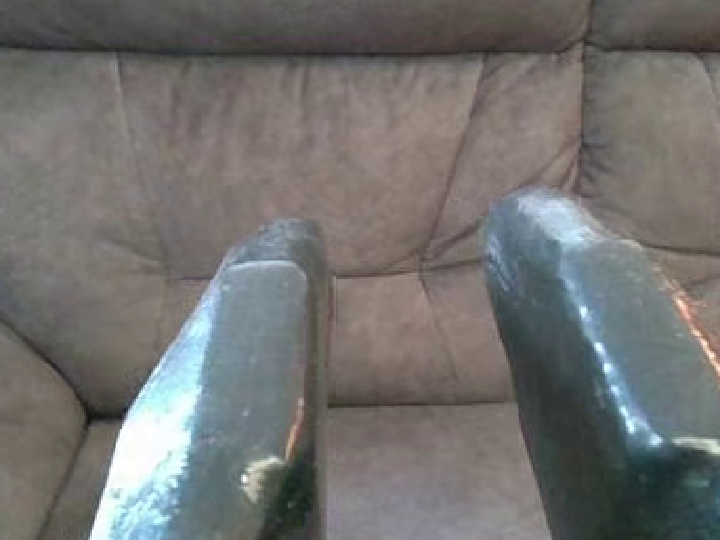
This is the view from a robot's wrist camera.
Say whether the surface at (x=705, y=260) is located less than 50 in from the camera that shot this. yep
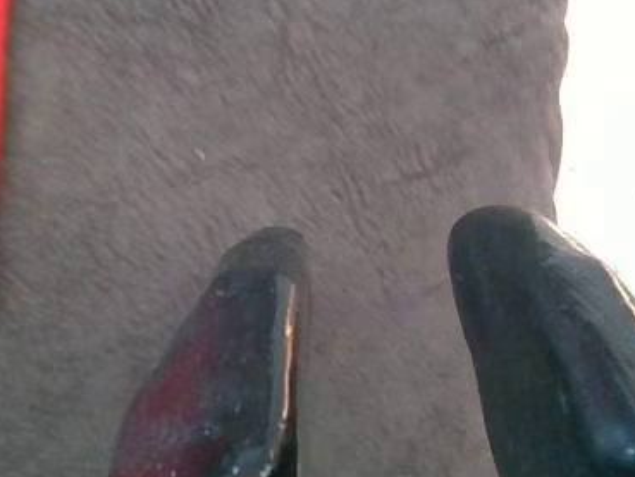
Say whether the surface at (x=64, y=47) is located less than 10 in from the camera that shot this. yep
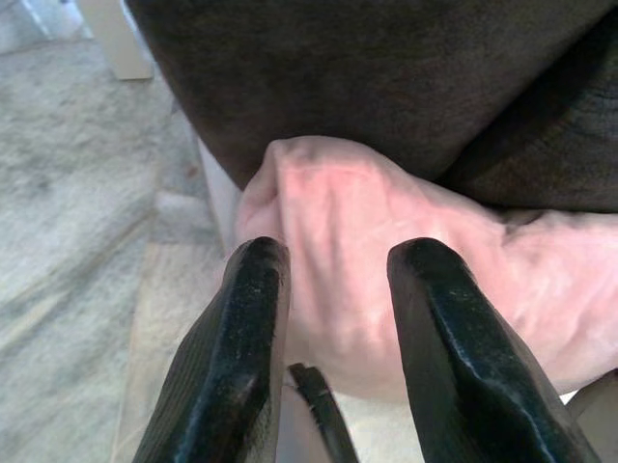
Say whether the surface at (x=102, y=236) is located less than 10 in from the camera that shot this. nope
